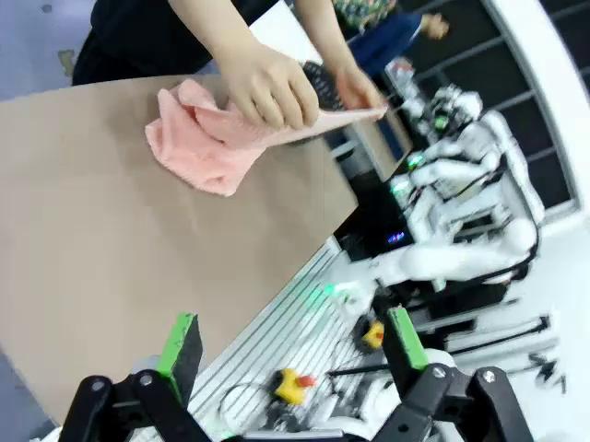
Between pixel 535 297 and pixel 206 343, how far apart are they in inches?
153.01

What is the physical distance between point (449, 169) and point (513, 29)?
9.910 feet

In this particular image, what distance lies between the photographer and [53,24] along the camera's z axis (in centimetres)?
130.6

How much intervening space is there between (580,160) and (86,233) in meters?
5.13

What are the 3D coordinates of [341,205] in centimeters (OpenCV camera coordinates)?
(16.8, -7.4, 118.3)

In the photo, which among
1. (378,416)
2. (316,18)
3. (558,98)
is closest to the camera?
(316,18)

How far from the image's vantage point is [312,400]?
93.2cm

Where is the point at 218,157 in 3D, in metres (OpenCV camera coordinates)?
(-0.175, -0.158, 0.745)

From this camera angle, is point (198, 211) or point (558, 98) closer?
point (198, 211)

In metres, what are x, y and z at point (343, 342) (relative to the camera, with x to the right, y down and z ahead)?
(0.177, 0.417, 1.150)

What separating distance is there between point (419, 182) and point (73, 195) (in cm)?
203.4

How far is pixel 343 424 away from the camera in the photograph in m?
0.86

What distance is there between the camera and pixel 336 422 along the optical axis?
86.4cm

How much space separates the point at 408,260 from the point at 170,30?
93.5 cm

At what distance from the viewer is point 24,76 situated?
112.7 cm

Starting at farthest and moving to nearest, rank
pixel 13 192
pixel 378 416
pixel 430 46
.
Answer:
pixel 430 46 → pixel 378 416 → pixel 13 192

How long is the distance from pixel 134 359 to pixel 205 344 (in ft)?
0.48

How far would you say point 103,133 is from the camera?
54.6cm

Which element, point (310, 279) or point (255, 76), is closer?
point (255, 76)

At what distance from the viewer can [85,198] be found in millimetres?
487

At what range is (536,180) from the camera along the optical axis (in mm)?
4006

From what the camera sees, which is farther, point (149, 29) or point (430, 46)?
point (430, 46)

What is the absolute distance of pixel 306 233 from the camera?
0.95 metres
